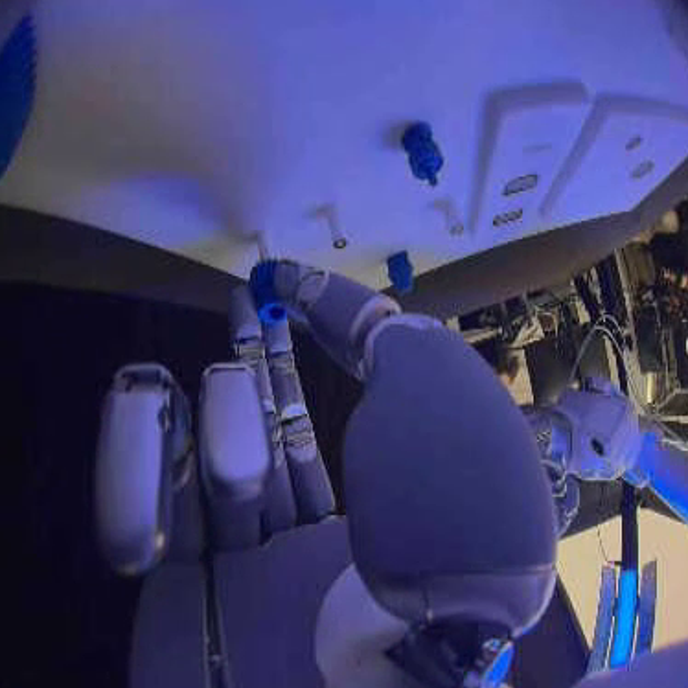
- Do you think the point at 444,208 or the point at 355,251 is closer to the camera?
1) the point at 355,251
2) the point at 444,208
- 2)
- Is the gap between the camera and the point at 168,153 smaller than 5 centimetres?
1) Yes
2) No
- 2)
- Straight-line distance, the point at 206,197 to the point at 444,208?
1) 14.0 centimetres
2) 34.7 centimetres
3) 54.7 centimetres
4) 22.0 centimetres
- 1)
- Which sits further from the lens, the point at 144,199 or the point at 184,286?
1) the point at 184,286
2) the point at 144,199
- 1)
